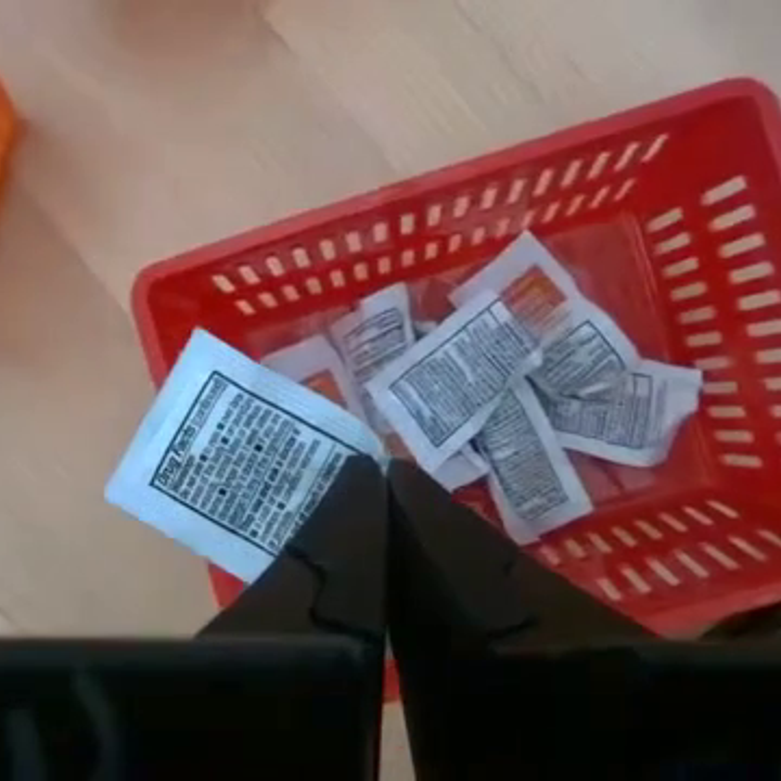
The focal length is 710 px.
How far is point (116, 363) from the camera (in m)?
0.228
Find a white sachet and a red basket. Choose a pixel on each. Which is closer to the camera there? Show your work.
White sachet: pixel (241, 445), depth ≈ 11.8 cm
Red basket: pixel (769, 519), depth ≈ 18.2 cm
Depths: 11.8 < 18.2
Closer: white sachet
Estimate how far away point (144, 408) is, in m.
0.227
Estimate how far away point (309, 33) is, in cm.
22.2
